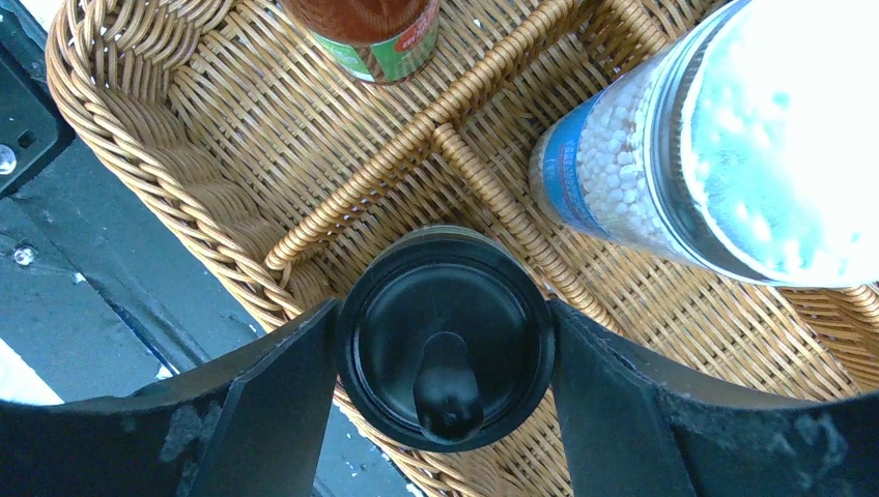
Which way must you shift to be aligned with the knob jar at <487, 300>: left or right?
Right
